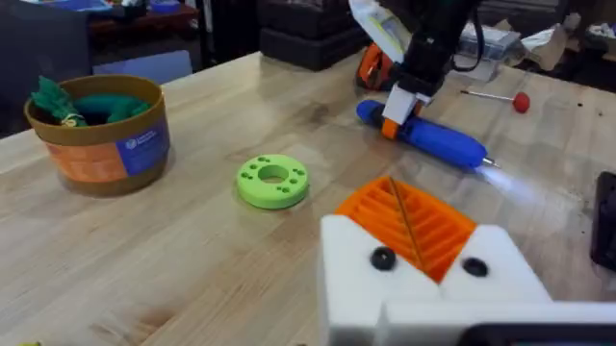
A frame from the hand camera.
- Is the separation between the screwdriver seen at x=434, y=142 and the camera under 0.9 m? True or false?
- True.
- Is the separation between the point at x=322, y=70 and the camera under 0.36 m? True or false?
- False.
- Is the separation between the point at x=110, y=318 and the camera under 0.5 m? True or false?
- True.
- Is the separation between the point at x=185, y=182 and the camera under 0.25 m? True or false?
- False.
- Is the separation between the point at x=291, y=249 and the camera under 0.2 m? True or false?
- False.
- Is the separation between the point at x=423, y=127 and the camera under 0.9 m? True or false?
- True.
